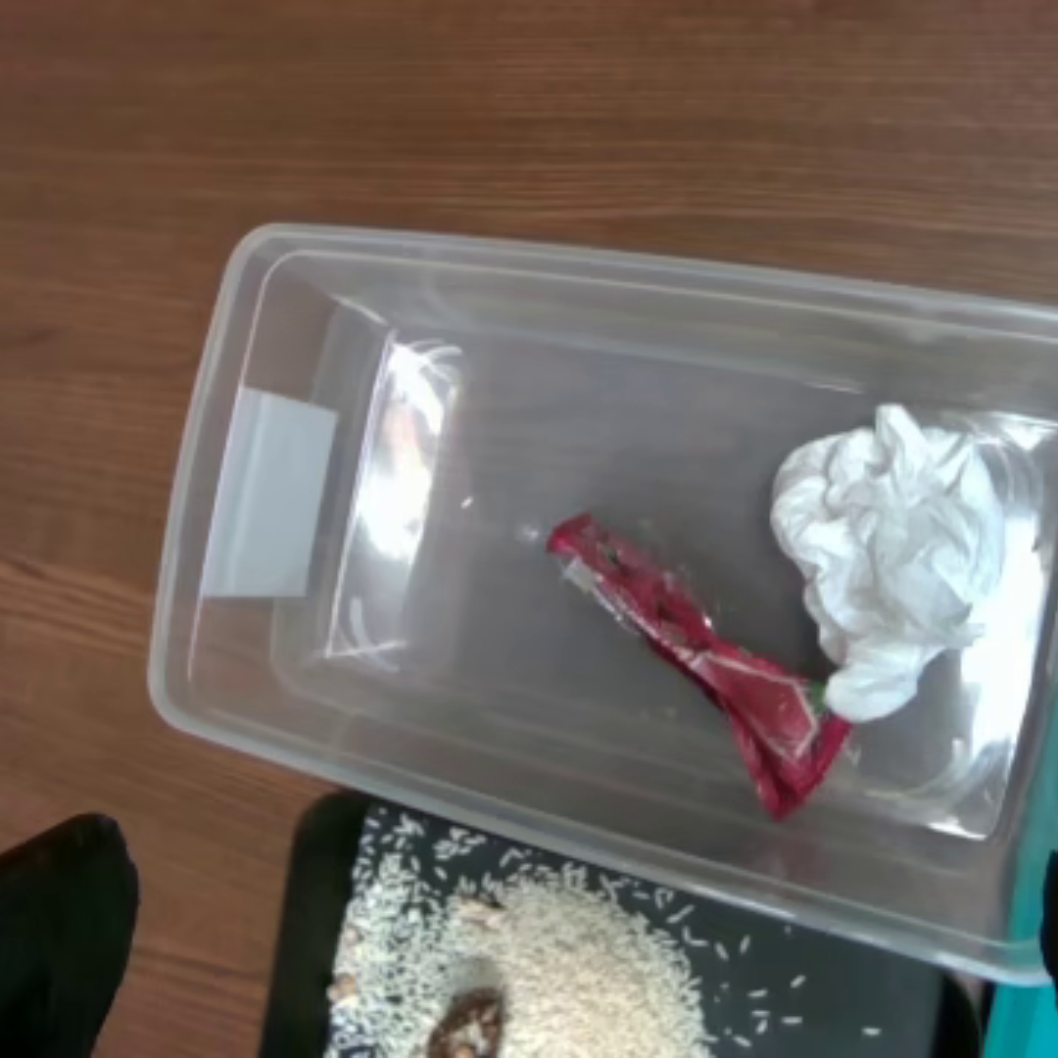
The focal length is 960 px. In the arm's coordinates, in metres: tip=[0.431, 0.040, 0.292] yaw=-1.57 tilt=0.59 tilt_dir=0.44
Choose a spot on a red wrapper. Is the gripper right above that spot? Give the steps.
Red wrapper: pixel (789, 736)
Where the gripper would land: (789, 675)
Gap right in the image ≈ -0.001 m
Gap up in the image ≈ -0.023 m
Image right, in the arm's axes = (cos(yaw), sin(yaw)) = (cos(-1.57), sin(-1.57)) = (0.001, -1.000)
Image up, in the arm's axes = (-sin(yaw), cos(yaw)) = (1.000, 0.001)
Move = gap right × image right + gap up × image up = -0.001 × (0.001, -1.000) + (-0.023) × (1.000, 0.001) = (-0.023, 0.001) m
New position = tip + move = (0.431, 0.040) + (-0.023, 0.001) = (0.408, 0.041) m
Length of the move = √((-0.023)² + 0.001²) = 0.023 m
Lined up (within 0.02 m)? 0.023 ≥ 0.02, so no
